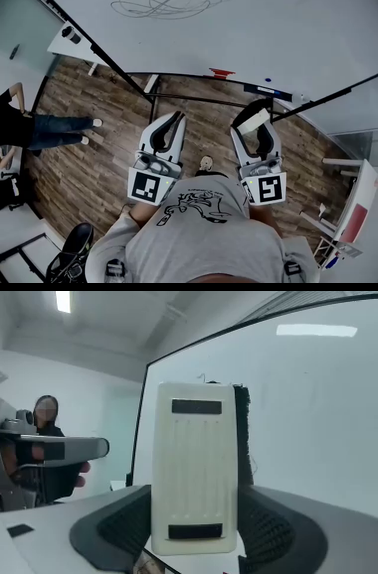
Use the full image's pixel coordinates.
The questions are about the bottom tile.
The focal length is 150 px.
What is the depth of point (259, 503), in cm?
6.5
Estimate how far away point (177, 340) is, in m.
2.091
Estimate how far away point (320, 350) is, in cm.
30.2
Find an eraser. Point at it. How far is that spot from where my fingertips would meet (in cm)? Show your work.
Where the fingertips would meet: at (184, 484), depth ≈ 10.7 cm
Eraser: at (191, 459), depth ≈ 8.9 cm
Forward = object depth − fingertip depth = 8.9 − 10.7 = -1.8 cm
Right of the fingertips ≈ 0.5 cm
Down from the fingertips ≈ -2.5 cm
Distance = √(forward² + right² + down²) = √((-1.8)² + 0.5² + (-2.5)²) = 3.1 cm
